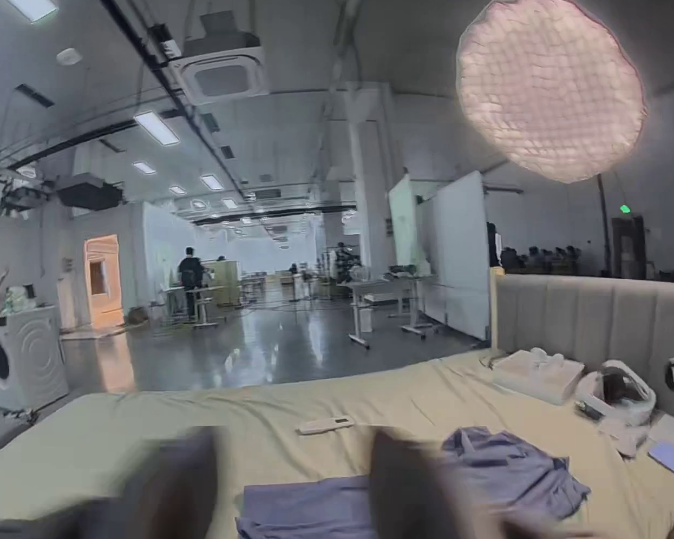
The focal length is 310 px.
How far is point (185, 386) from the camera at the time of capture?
99.64 inches

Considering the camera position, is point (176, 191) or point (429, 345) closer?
point (429, 345)

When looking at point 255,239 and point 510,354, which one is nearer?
point 510,354

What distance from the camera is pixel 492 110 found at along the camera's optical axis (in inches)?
46.99

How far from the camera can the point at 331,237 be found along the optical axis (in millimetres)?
7411

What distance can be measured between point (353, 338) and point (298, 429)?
2.920m

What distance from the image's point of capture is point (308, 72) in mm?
5699

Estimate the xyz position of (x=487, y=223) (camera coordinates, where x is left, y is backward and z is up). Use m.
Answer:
(-1.541, -2.918, 0.484)

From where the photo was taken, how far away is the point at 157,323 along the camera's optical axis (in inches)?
233.58

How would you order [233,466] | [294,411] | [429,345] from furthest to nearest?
[429,345] > [294,411] > [233,466]

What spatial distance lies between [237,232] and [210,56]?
502.4 centimetres

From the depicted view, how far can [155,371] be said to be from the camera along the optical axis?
9.553ft

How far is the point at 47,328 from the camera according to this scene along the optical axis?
1784 millimetres

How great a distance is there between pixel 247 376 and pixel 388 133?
19.375 feet

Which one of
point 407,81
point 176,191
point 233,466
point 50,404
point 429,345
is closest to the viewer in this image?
point 233,466

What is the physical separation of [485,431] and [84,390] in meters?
3.364

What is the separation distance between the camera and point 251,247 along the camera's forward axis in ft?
24.047

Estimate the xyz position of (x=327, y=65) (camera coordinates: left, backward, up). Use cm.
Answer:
(8.0, -551.7, 424.2)

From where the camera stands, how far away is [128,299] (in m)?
6.088

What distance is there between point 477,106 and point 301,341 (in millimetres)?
3414

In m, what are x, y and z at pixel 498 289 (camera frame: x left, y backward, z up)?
(-0.762, -1.326, -0.078)

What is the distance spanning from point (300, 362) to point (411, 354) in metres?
1.154

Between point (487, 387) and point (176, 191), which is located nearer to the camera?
point (487, 387)
